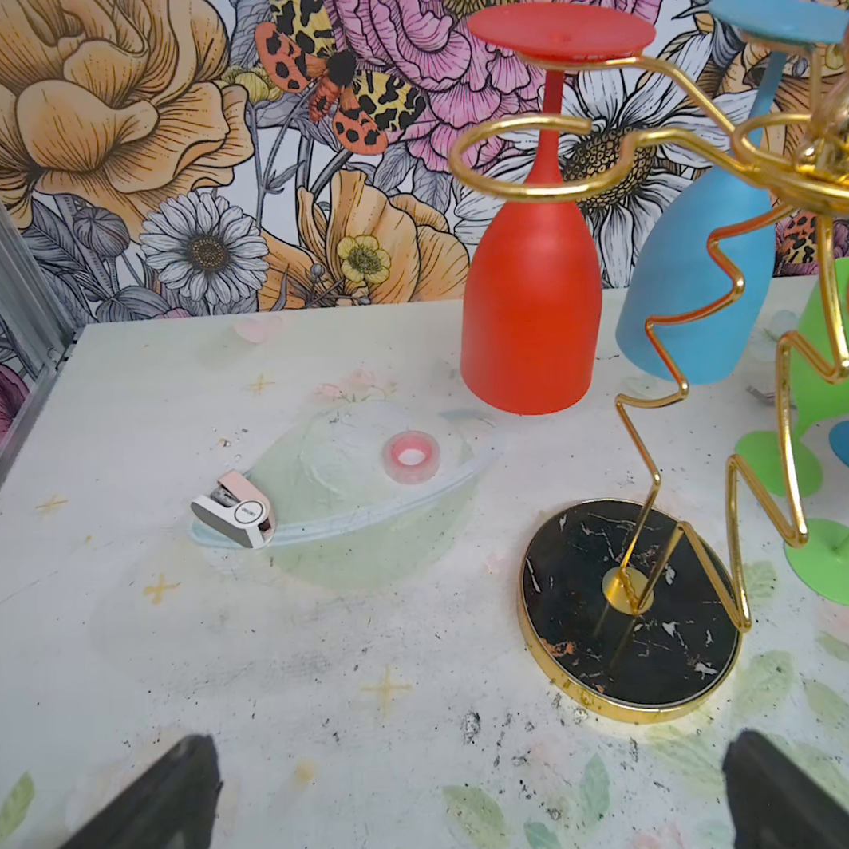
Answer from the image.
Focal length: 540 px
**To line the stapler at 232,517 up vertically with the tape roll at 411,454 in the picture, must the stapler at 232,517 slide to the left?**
no

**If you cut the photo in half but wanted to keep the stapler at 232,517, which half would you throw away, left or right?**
right

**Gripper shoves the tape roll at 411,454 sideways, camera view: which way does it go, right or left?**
left

